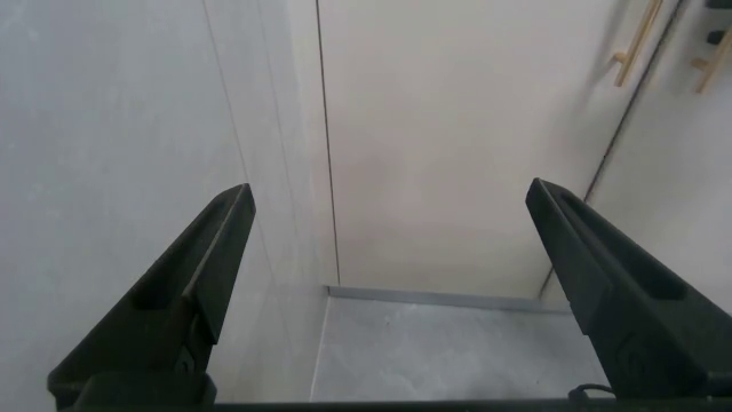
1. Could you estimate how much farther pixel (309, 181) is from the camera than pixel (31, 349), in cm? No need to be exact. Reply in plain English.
Depth-wise, pixel (309, 181) exceeds pixel (31, 349) by 45 cm.
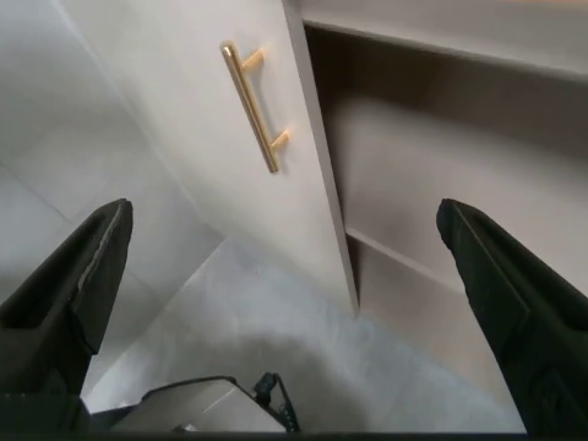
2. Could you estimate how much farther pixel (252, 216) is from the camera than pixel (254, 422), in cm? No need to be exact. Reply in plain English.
Depth-wise, pixel (252, 216) exceeds pixel (254, 422) by 12 cm.
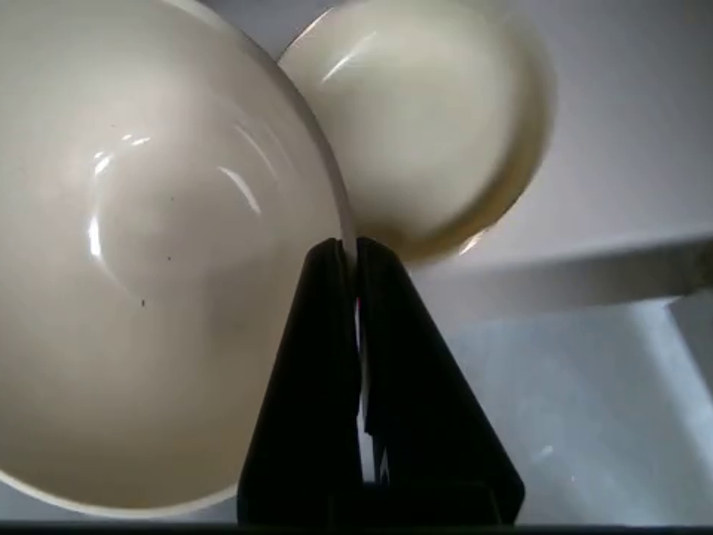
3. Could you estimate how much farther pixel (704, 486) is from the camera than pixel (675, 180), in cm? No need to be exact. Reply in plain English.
Depth-wise, pixel (704, 486) exceeds pixel (675, 180) by 32 cm.
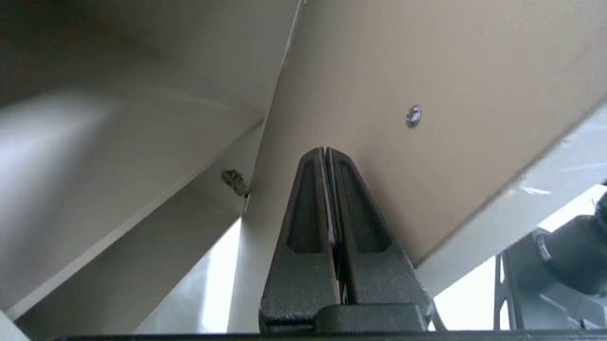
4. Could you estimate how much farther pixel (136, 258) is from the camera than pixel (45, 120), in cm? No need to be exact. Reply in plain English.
Depth-wise, pixel (136, 258) exceeds pixel (45, 120) by 19 cm.
